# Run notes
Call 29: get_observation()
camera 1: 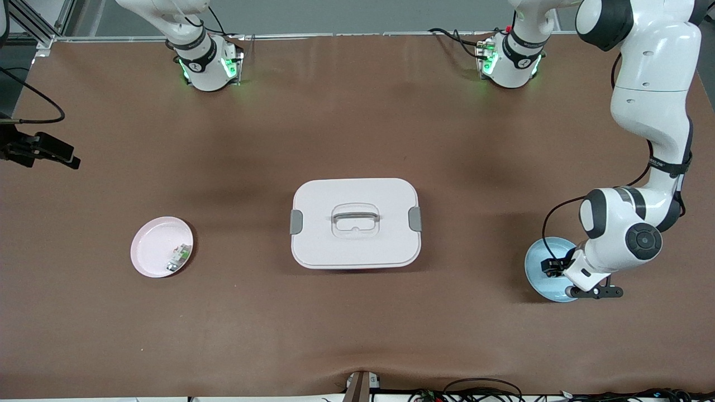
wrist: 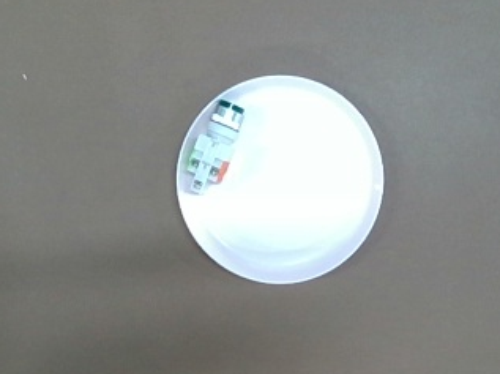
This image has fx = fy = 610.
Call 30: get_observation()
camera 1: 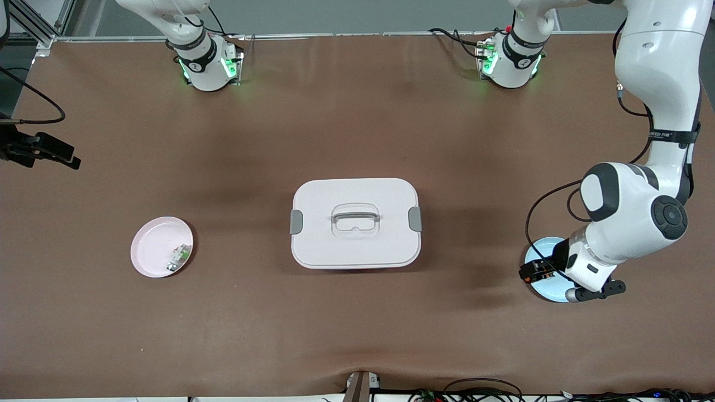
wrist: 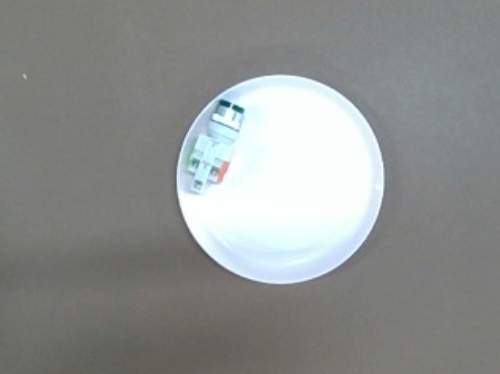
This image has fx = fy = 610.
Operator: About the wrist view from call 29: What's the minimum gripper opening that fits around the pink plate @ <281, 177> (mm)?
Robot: 185 millimetres.
